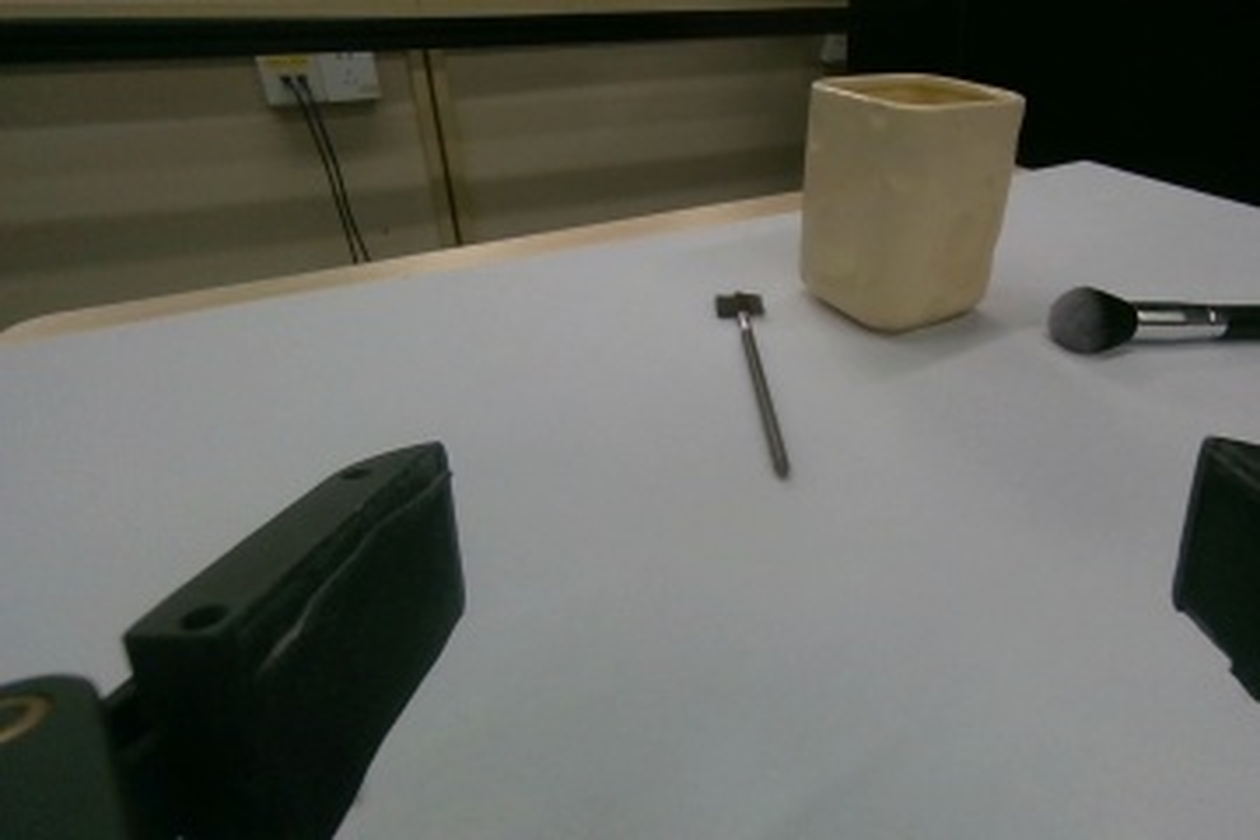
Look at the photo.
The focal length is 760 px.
[request] Which image half, right or left, should the arm drop a lid in so it is on the other side from the cup?
[reply] left
[request] After a quarter turn to the left, which edge would the cup be closer to, the bottom or top?
[reply] top
